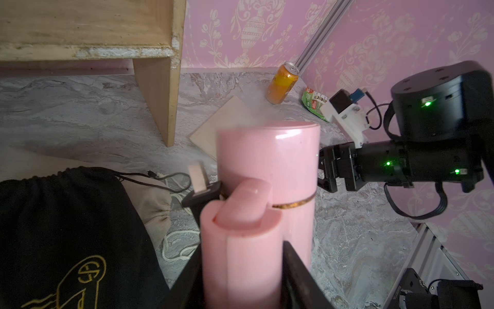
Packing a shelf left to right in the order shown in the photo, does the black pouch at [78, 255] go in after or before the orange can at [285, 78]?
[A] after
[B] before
[B]
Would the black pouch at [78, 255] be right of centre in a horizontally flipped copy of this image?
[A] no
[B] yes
[B]
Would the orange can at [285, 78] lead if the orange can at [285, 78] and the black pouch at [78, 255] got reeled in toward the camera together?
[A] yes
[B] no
[B]
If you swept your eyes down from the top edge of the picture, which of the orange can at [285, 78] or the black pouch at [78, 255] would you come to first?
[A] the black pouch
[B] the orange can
[B]
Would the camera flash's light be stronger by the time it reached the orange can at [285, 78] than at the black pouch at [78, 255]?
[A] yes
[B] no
[B]
